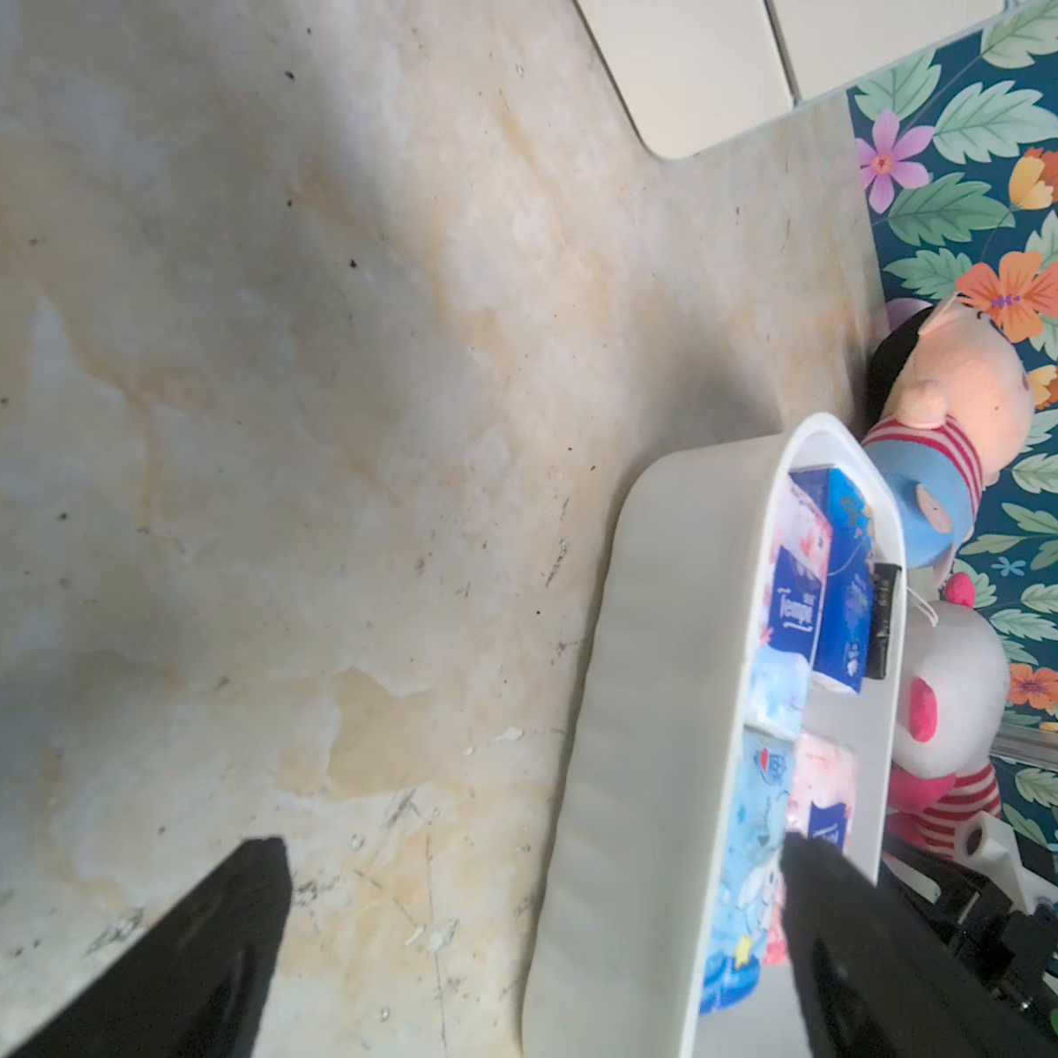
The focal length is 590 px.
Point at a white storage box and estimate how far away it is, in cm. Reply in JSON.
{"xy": [640, 828], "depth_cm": 16.9}
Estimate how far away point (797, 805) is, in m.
0.193
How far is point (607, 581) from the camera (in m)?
0.212
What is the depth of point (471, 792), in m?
0.176
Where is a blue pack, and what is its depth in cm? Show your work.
Position in the image: (846, 619)
Edges: (828, 466), (852, 690)
Span in the image = sqrt((852 - 828)**2 + (690 - 466)**2) = 225 px
Actual span ~ 8.1 cm
Depth = focal length * actual span / span in the image = 590 * 8.1 / 225 = 21.2 cm
